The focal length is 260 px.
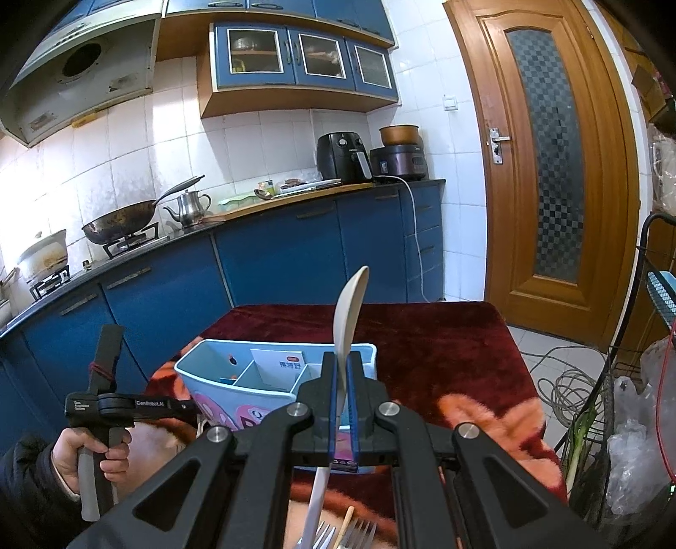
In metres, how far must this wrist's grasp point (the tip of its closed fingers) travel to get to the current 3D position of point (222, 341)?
0.178

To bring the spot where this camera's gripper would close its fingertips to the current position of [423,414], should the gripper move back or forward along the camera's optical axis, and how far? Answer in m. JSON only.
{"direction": "forward", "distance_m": 0.120}

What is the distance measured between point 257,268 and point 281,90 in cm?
81.9

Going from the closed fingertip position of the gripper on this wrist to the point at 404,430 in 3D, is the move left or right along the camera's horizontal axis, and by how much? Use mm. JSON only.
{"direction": "right", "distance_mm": 18}

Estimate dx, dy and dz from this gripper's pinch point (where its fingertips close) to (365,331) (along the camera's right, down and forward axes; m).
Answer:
(0.042, 0.026, 0.289)

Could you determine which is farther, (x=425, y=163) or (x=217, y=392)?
(x=425, y=163)

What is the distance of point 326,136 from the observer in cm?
108.8

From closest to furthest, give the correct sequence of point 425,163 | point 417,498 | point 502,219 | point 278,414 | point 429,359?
point 417,498 → point 278,414 → point 429,359 → point 502,219 → point 425,163

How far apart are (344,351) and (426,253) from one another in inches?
54.30

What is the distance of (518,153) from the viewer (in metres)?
0.848

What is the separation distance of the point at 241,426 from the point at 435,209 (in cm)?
143.5

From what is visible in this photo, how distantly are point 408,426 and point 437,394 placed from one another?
23.9cm

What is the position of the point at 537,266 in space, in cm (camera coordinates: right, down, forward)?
(99.0, -13.4, 101.2)

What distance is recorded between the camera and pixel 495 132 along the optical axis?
0.875 meters

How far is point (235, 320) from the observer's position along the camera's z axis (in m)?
0.513

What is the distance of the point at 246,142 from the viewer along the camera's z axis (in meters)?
1.088

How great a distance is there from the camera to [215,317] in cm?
74.9

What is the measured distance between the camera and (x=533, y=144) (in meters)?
0.772

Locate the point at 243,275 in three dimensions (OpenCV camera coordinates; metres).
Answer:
(-0.301, -0.054, 0.777)

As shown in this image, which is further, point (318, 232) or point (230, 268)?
point (318, 232)

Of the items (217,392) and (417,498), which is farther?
(217,392)

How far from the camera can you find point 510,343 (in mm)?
315

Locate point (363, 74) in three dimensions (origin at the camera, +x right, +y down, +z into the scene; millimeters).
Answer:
(133, -1198, 1036)

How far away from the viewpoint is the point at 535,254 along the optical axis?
0.995 m

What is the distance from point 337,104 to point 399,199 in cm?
72.1

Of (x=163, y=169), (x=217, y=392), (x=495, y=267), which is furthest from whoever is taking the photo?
(x=495, y=267)

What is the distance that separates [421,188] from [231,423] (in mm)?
1327
